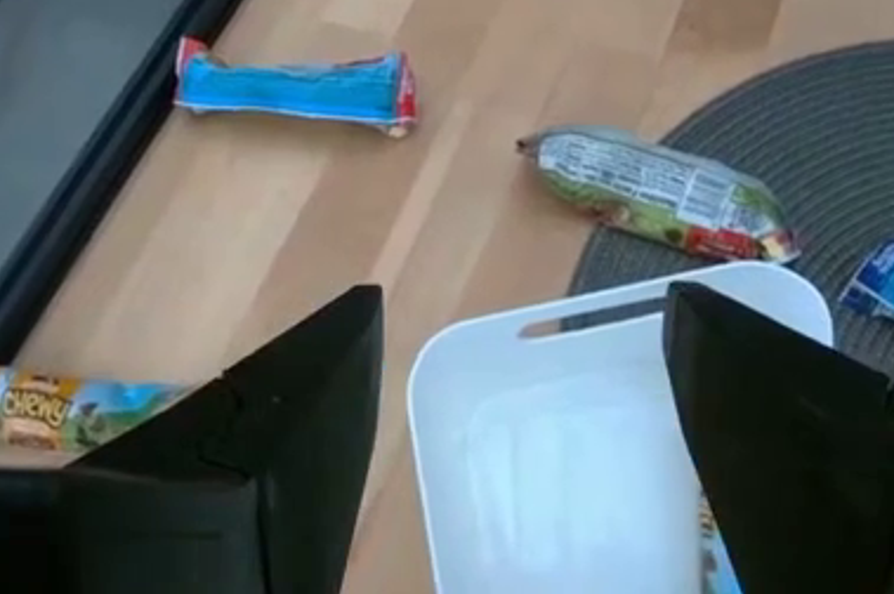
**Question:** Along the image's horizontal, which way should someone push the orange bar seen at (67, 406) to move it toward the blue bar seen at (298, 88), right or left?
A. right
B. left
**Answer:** A. right

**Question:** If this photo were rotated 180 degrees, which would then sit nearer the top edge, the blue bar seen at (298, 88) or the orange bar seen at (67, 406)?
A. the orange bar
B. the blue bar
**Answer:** A. the orange bar

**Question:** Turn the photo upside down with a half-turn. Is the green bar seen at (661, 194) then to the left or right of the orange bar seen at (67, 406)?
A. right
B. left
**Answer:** B. left

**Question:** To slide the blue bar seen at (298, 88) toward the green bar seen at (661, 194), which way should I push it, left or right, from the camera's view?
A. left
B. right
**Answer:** B. right

